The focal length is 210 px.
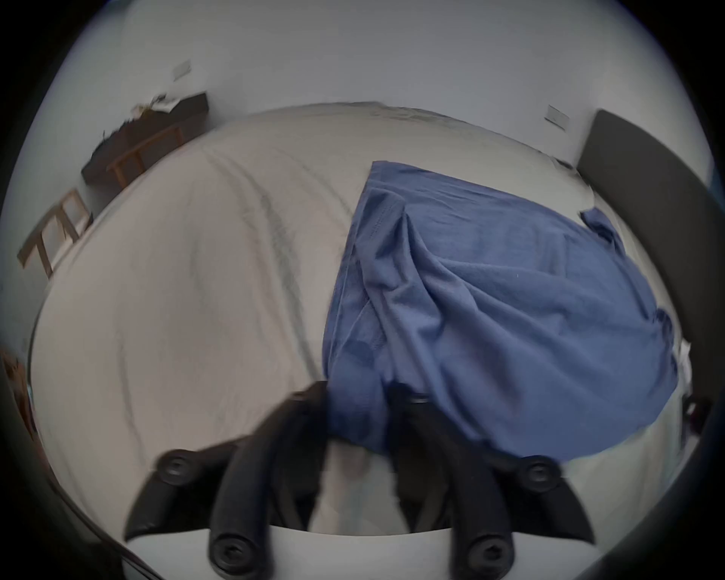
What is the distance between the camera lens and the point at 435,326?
151 millimetres

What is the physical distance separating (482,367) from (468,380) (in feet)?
0.047

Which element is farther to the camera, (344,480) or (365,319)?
(365,319)

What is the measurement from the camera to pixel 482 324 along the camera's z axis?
140 millimetres

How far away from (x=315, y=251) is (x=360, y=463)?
0.155 meters

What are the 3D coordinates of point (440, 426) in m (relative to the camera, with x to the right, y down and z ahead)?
(0.033, 0.058, 0.076)

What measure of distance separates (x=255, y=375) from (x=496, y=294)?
19.5 cm

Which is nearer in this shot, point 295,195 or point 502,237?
point 502,237

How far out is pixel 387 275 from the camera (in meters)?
0.172

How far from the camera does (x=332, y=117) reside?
0.556 m

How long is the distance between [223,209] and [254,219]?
0.201 ft

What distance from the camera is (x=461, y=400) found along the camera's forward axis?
12.1cm

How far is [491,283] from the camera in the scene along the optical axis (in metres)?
0.171

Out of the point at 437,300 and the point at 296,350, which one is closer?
the point at 296,350

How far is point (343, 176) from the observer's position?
254 mm

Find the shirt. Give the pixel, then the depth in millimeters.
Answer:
[491, 293], 167 millimeters

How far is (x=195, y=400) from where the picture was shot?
0.306 feet

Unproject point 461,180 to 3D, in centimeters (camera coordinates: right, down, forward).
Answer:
(14.6, -16.4, 27.0)
